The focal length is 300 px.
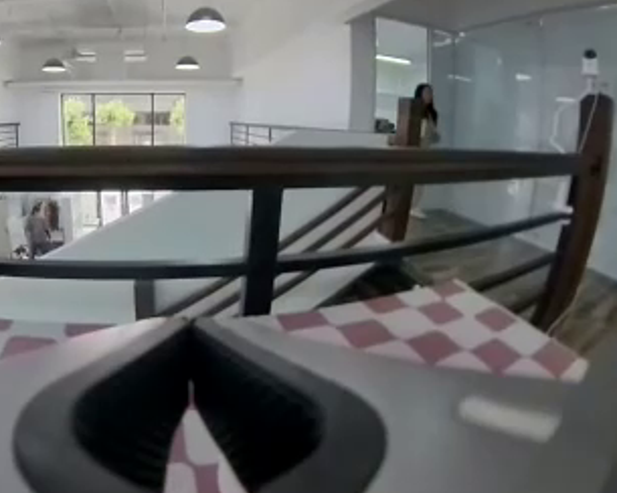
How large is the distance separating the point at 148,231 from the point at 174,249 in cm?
19.8

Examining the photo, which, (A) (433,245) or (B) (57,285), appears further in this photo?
(B) (57,285)

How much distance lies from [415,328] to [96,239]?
5.655 ft

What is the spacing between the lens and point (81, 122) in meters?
3.71

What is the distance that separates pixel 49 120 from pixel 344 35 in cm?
474.1

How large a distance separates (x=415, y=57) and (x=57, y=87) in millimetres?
5642

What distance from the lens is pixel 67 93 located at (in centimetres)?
344.3

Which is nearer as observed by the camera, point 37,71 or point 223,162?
point 223,162

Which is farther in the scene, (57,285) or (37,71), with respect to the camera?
(37,71)

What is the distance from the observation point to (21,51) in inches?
110.71

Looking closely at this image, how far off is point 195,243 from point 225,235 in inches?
7.73

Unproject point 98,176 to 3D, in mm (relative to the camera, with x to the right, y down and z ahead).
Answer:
(-315, -97, 382)

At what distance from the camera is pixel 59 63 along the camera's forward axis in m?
3.17

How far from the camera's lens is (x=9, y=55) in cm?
276.0

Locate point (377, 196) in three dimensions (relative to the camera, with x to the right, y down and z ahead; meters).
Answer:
(0.564, -0.386, 2.612)

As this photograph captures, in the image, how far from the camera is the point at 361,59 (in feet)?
10.15

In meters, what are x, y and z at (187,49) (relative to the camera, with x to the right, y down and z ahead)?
(-1.838, -3.315, 4.154)

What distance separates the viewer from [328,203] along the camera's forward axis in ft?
7.78

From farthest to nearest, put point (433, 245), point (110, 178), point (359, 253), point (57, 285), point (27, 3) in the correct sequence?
point (27, 3)
point (57, 285)
point (433, 245)
point (359, 253)
point (110, 178)

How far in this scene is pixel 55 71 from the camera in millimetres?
3251

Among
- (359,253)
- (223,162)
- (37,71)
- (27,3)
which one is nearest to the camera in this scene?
(223,162)

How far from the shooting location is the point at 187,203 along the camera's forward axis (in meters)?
1.73

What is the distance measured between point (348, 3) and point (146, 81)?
334.6cm
